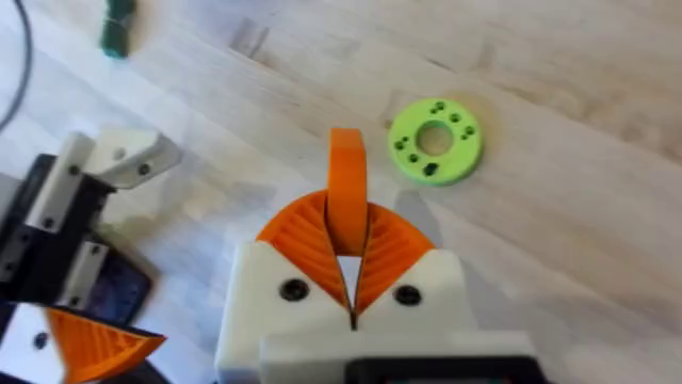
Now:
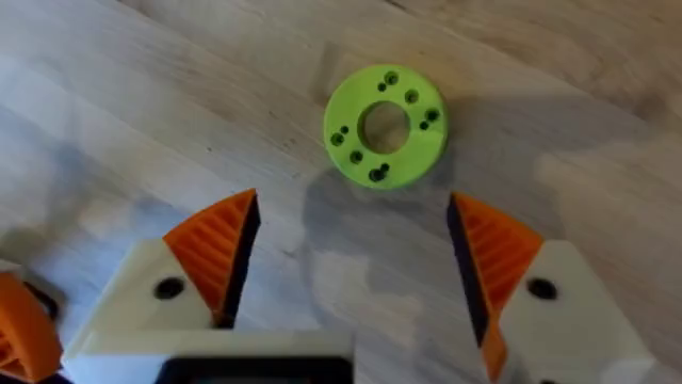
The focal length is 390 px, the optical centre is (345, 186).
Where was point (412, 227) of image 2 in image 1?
[452, 218]
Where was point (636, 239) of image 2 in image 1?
[633, 232]
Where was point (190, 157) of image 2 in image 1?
[282, 162]
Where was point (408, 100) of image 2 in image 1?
[452, 120]
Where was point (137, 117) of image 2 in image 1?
[248, 133]
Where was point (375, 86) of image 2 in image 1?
[428, 110]
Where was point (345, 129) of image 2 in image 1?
[405, 138]
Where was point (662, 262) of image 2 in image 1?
[657, 252]
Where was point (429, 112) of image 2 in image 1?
[468, 128]
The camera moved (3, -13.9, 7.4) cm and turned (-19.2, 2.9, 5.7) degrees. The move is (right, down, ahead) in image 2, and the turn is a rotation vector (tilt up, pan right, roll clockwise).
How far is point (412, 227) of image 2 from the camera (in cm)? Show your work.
Match in image 1: (452, 218)
Lens distortion: small
Corrected for the turn = (452, 218) rotated by (19.2, -2.9, -5.7) degrees = (430, 75)
Disparity in y = 75 - 227 = -152 px
Pixels from centre = 75 - 186 = -111 px
Depth = (focal length * move down - pixels from centre * move ahead) / disparity = (390 * (-13.9) - (-111) * 7.4) / (-152) = (-5421 - (-821.4)) / (-152) = -4599.6 / (-152) = 30.3 cm
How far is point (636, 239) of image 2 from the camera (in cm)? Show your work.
Match in image 1: (633, 232)
Lens distortion: small
Corrected for the turn = (633, 232) rotated by (19.2, -2.9, -5.7) degrees = (608, 72)
Disparity in y = 72 - 239 = -167 px
Pixels from centre = 72 - 186 = -114 px
Depth = (focal length * move down - pixels from centre * move ahead) / disparity = (390 * (-13.9) - (-114) * 7.4) / (-167) = (-5421 - (-843.6)) / (-167) = -4577.4 / (-167) = 27.4 cm
